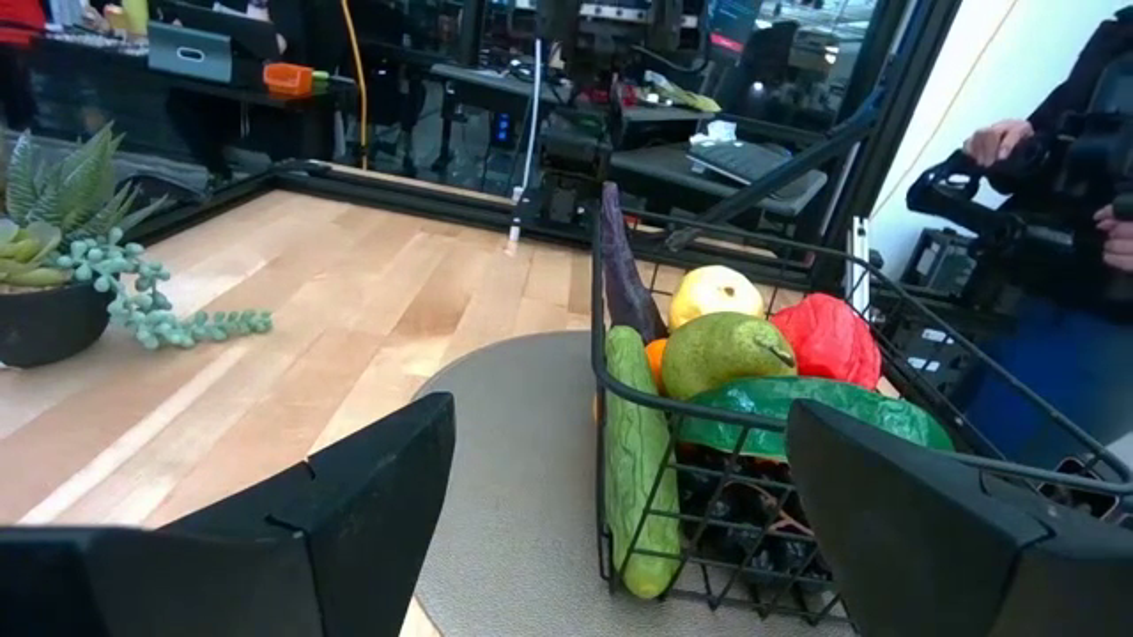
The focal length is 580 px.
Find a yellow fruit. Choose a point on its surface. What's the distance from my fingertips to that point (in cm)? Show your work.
Where the fingertips would meet: at (624, 423), depth ≈ 11.0 cm
Yellow fruit: at (717, 291), depth ≈ 43.5 cm
Forward = object depth - fingertip depth = 43.5 - 11.0 = 32.5 cm
Right of the fingertips ≈ 10.1 cm
Down from the fingertips ≈ -4.4 cm
Distance = sqrt(forward^2 + right^2 + down^2) = sqrt(32.5^2 + 10.1^2 + (-4.4)^2) = 34.3 cm
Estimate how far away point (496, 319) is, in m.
0.54
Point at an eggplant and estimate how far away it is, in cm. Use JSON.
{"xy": [631, 303], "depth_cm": 43.9}
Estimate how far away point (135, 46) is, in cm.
207.5
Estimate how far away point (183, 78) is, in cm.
190.2
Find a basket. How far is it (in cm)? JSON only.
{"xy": [753, 567], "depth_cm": 29.8}
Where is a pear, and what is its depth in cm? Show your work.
Position in the image: (726, 345)
Edges: (663, 364), (783, 336)
Apparent span = sqrt((783 - 663)^2 + (364 - 336)^2) = 123 px
True span ≈ 7.2 cm
Depth = focal length * true span / apparent span = 580 * 7.2 / 123 = 34.0 cm
